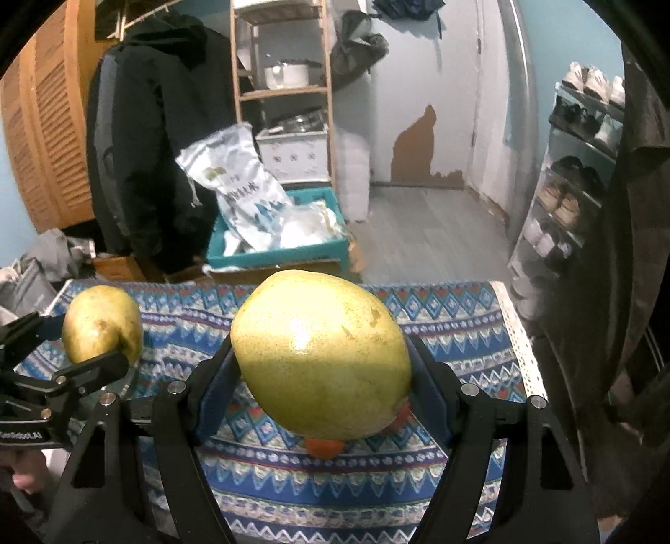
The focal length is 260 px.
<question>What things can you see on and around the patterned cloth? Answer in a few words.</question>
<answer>Yellow fruits, orange object, teal crate, shoes, dark jackets, shelf</answer>
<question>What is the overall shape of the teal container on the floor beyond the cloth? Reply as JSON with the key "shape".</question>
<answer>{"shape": "rectangular"}</answer>
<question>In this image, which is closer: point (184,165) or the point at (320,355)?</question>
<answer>the point at (320,355)</answer>
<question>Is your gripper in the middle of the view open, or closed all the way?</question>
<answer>It is open, with its jaws apart on either side of a large yellow fruit.</answer>
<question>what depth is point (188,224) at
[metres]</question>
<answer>0.707 m</answer>
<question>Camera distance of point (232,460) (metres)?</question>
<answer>0.248 m</answer>
